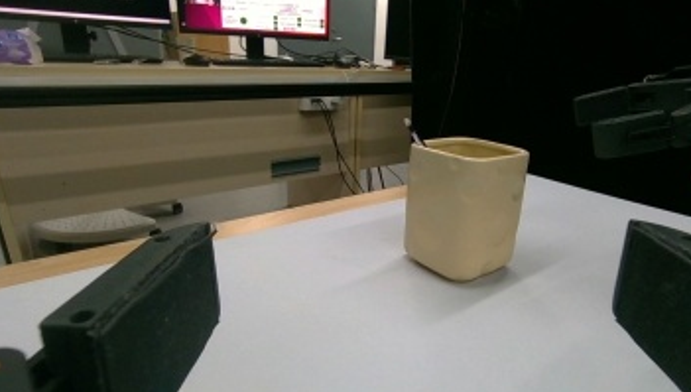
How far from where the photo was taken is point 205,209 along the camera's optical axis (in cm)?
224.3

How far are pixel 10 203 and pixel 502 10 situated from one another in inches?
56.56

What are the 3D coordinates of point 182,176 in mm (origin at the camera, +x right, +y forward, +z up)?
(-538, 1447, 64)

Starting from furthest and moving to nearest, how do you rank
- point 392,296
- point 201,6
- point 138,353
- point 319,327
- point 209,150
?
point 201,6, point 209,150, point 392,296, point 319,327, point 138,353

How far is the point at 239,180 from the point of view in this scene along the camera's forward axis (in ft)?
5.14

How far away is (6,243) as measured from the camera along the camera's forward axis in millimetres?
1204

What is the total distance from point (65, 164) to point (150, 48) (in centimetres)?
78.5

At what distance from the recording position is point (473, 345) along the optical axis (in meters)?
0.28

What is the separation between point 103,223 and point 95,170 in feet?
1.74

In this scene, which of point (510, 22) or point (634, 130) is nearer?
point (634, 130)

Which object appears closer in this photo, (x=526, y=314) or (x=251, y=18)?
(x=526, y=314)

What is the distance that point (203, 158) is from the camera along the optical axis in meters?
1.47

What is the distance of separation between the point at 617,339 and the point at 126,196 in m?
1.40

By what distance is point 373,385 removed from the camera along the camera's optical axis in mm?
247

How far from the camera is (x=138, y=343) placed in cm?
6.5

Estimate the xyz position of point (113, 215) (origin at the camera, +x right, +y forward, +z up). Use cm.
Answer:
(-96.1, 181.9, -8.4)

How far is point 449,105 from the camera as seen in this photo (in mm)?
1381

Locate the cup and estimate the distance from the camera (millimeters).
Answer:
(463, 207), 333 millimeters
